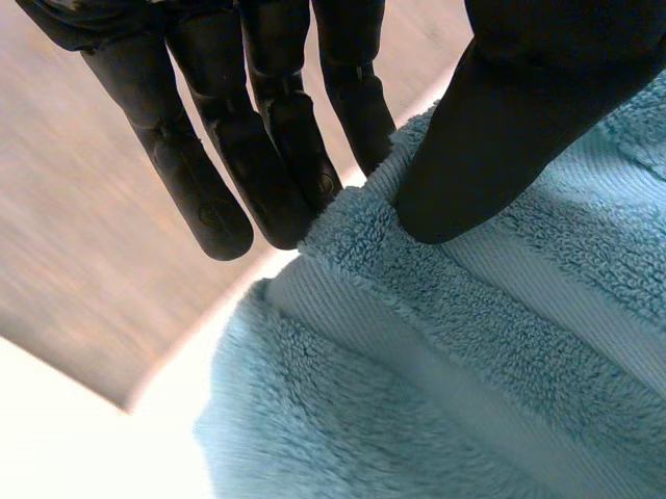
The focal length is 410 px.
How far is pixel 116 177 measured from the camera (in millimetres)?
556

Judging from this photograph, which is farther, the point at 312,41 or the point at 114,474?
the point at 312,41

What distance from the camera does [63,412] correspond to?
1.673ft

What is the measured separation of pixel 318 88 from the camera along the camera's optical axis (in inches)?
24.85

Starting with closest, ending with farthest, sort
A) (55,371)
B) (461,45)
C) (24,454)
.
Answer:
1. (24,454)
2. (55,371)
3. (461,45)

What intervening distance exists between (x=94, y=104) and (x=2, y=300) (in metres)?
0.289

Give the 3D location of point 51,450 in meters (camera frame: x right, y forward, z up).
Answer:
(-0.312, 0.447, -0.219)

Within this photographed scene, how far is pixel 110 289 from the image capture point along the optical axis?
585 mm

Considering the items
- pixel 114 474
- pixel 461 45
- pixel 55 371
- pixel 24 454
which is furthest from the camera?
pixel 461 45

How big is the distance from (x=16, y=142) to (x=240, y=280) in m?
0.341

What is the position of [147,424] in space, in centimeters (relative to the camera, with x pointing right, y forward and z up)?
(-24.4, 53.0, -22.5)

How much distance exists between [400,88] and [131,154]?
431 millimetres

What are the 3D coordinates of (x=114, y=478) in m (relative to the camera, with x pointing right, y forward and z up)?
(-0.260, 0.481, -0.269)

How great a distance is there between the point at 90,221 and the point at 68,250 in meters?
0.048

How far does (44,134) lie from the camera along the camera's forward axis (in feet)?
1.692

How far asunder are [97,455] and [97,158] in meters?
0.379

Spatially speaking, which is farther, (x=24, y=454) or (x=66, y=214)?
(x=66, y=214)

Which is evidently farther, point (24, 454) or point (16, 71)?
point (16, 71)

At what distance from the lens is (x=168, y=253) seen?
1.977 feet

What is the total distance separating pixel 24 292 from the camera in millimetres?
547

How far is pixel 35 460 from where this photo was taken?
423 mm

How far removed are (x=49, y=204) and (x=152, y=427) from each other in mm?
322

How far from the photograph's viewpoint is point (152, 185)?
0.575m
